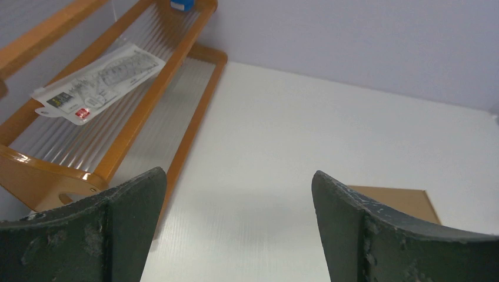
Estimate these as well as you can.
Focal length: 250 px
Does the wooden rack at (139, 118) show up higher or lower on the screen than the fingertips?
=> higher
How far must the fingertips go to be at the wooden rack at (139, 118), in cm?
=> 23.9
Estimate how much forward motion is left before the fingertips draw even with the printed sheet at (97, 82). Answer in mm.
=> 213
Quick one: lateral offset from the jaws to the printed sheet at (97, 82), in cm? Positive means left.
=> 21.4
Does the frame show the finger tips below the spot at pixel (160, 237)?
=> no
